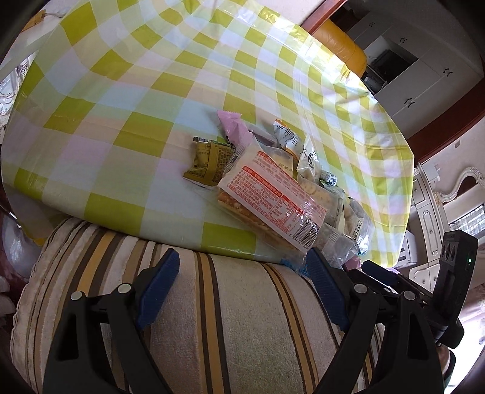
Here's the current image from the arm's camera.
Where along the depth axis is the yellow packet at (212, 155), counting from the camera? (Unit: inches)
Roughly 7.2 in.

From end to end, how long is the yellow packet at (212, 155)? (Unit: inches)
Roughly 1.9 in.

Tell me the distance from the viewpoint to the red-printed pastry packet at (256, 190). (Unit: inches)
Roughly 6.1 in.

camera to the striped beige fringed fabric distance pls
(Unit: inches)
Roughly 4.0 in.

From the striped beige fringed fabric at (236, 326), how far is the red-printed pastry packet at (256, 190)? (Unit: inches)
Roughly 4.2 in.

